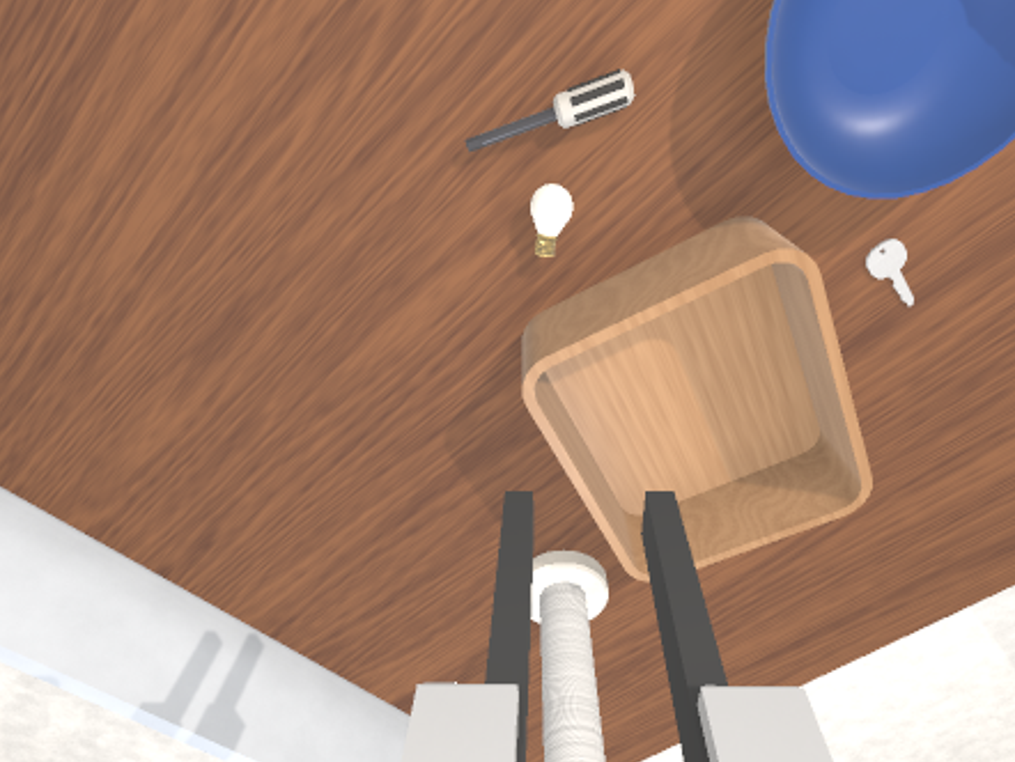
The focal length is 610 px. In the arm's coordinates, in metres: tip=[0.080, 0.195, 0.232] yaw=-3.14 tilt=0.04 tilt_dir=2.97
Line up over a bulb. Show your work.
Bulb: at (549, 216)
Where the gripper would land: (549, 233)
Gap right in the picture ≈ 0.000 m
Gap up in the picture ≈ 0.012 m
Picture right, in the arm's axes = (cos(yaw), sin(yaw)) = (cos(-3.14), sin(-3.14)) = (-1.000, -0.002)
Picture up, in the arm's axes = (-sin(yaw), cos(yaw)) = (0.002, -1.000)
Move = gap right × picture right + gap up × picture up = 0.000 × (-1.000, -0.002) + 0.012 × (0.002, -1.000) = (0.000, -0.012) m
Goal = tip + move = (0.080, 0.195) + (0.000, -0.012) = (0.080, 0.183) m
Distance to move = √(0.000² + (-0.012)²) = 0.012 m
Lined up to begin with (within 0.02 m)? 0.012 < 0.02, so yes
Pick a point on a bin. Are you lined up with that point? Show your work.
Bin: at (701, 395)
Where the gripper would land: (549, 233)
Gap right in the picture ≈ 0.123 m
Gap up in the picture ≈ -0.134 m
Picture right, in the arm's axes = (cos(yaw), sin(yaw)) = (cos(-3.14), sin(-3.14)) = (-1.000, -0.002)
Picture up, in the arm's axes = (-sin(yaw), cos(yaw)) = (0.002, -1.000)
Move = gap right × picture right + gap up × picture up = 0.123 × (-1.000, -0.002) + (-0.134) × (0.002, -1.000) = (-0.123, 0.134) m
Goal = tip + move = (0.080, 0.195) + (-0.123, 0.134) = (-0.043, 0.329) m
Distance to move = √((-0.123)² + 0.134²) = 0.182 m
Lined up (within 0.02 m)? 0.182 ≥ 0.02, so no
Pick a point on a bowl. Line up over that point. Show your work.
Bowl: at (928, 30)
Where the gripper would land: (549, 233)
Gap right in the picture ≈ 0.223 m
Gap up in the picture ≈ 0.108 m
Picture right, in the arm's axes = (cos(yaw), sin(yaw)) = (cos(-3.14), sin(-3.14)) = (-1.000, -0.002)
Picture up, in the arm's axes = (-sin(yaw), cos(yaw)) = (0.002, -1.000)
Move = gap right × picture right + gap up × picture up = 0.223 × (-1.000, -0.002) + 0.108 × (0.002, -1.000) = (-0.223, -0.108) m
Goal = tip + move = (0.080, 0.195) + (-0.223, -0.108) = (-0.143, 0.087) m
Distance to move = √((-0.223)² + (-0.108)²) = 0.248 m
Lined up to begin with (within 0.02 m)? 0.248 ≥ 0.02, so no
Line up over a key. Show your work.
Key: at (889, 265)
Where the gripper would land: (549, 233)
Gap right in the picture ≈ 0.243 m
Gap up in the picture ≈ -0.030 m
Picture right, in the arm's axes = (cos(yaw), sin(yaw)) = (cos(-3.14), sin(-3.14)) = (-1.000, -0.002)
Picture up, in the arm's axes = (-sin(yaw), cos(yaw)) = (0.002, -1.000)
Move = gap right × picture right + gap up × picture up = 0.243 × (-1.000, -0.002) + (-0.030) × (0.002, -1.000) = (-0.243, 0.030) m
Goal = tip + move = (0.080, 0.195) + (-0.243, 0.030) = (-0.163, 0.225) m
Distance to move = √((-0.243)² + 0.030²) = 0.245 m
Lined up to begin with (within 0.02 m)? 0.245 ≥ 0.02, so no
